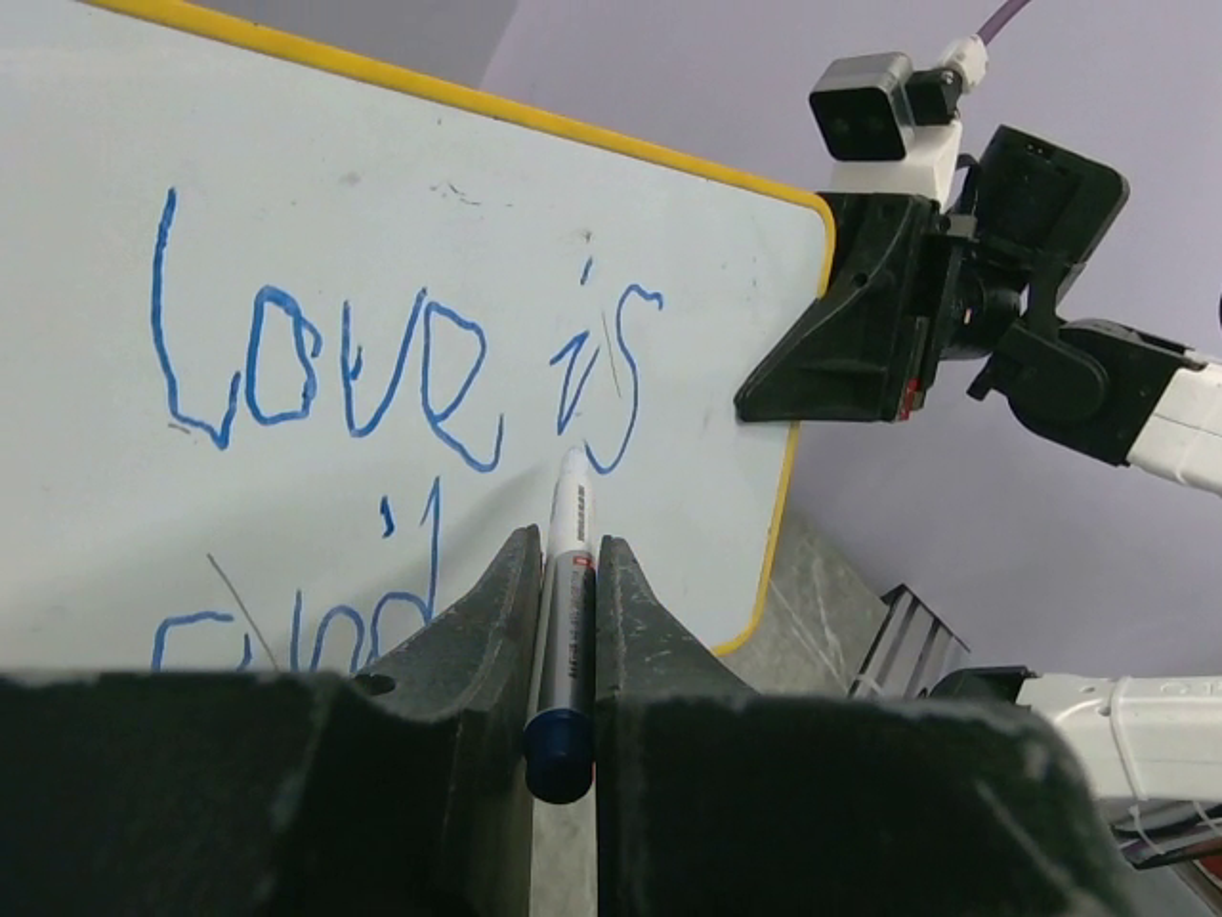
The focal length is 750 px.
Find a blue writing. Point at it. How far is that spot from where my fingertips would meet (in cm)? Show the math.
Where the fingertips would meet: pixel (578, 552), depth: about 14.9 cm
Blue writing: pixel (273, 297), depth: about 19.0 cm
Ahead = object depth - fingertip depth = 19.0 - 14.9 = 4.1 cm
Right of the fingertips: about -8.0 cm
Down from the fingertips: about -6.0 cm
Total distance = sqrt(ahead^2 + right^2 + down^2) = sqrt(4.1^2 + (-8.0)^2 + (-6.0)^2) = 10.8 cm
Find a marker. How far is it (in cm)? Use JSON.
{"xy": [558, 740], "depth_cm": 9.3}
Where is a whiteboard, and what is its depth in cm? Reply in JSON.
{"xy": [325, 314], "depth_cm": 20.0}
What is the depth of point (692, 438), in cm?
30.6
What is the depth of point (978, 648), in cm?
74.9
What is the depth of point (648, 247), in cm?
26.5
